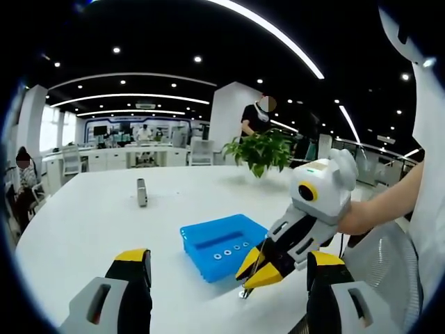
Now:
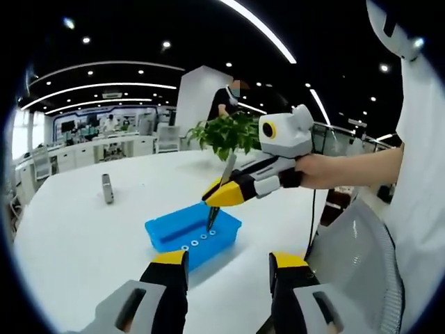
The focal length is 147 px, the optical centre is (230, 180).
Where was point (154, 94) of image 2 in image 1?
[187, 108]
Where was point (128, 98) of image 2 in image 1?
[161, 110]
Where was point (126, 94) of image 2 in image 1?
[159, 106]
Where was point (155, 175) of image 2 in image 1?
[190, 185]
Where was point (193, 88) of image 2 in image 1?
[225, 103]
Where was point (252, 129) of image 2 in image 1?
[286, 147]
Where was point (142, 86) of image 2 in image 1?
[175, 99]
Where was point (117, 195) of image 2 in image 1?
[151, 200]
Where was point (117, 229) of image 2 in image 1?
[149, 232]
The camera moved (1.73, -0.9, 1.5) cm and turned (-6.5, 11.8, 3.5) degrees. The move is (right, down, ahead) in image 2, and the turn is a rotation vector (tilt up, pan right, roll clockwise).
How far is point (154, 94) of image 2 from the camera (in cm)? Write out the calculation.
Same point in image 1: (187, 108)
Lens distortion: too large to triangulate
Depth ≈ 395.8 cm
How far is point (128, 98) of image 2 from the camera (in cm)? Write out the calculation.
Same point in image 1: (161, 110)
Lens distortion: too large to triangulate
Depth ≈ 356.2 cm
